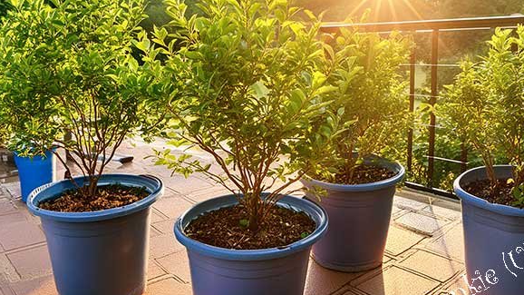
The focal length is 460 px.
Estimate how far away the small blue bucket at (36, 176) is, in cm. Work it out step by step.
Opposite edges: (25, 156), (25, 201)
Physical size ≈ 29.0 cm
Size in pixels = 201 - 156 = 45 px
Depth = focal length × physical size / size in pixels = 460 × 29.0 / 45 = 296.4 cm
